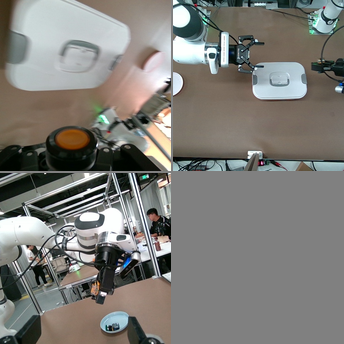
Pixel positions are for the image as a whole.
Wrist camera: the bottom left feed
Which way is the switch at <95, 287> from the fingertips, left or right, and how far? 14mm to the right
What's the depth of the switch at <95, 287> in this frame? 461mm
